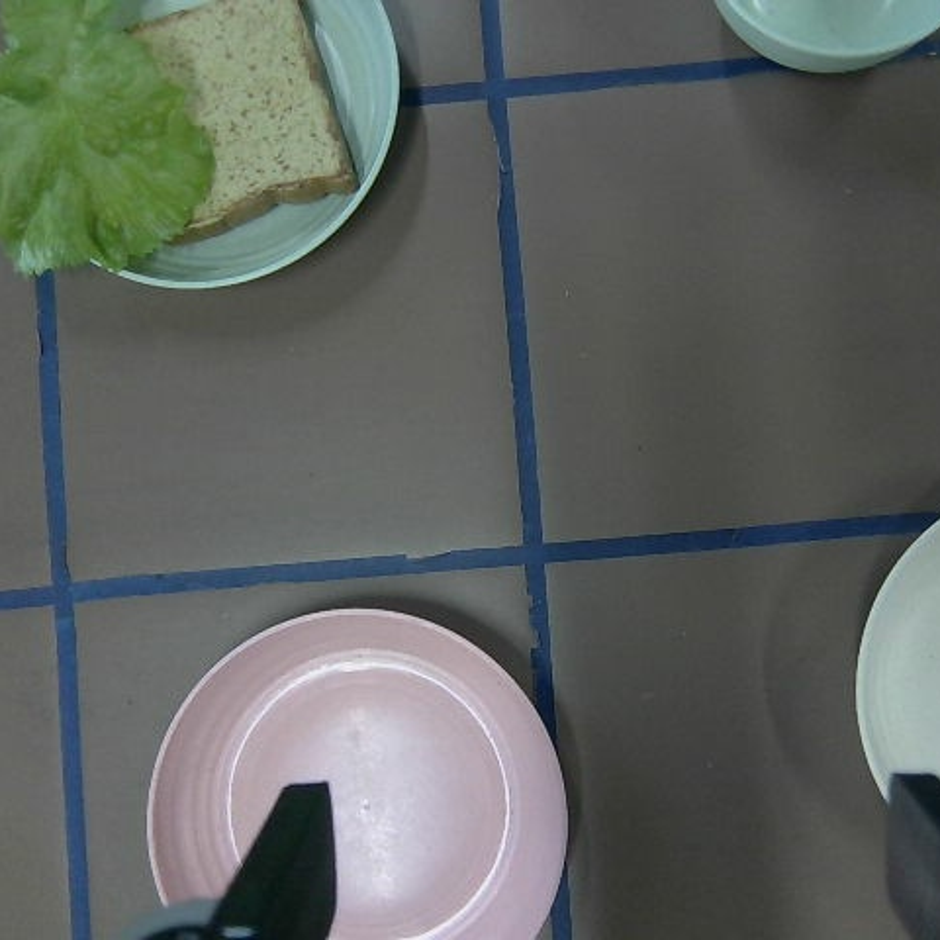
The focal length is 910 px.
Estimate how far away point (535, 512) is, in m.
0.463
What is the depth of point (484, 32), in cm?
47.5
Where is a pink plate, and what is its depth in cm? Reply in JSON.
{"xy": [359, 774], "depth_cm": 46.0}
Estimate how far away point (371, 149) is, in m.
0.458
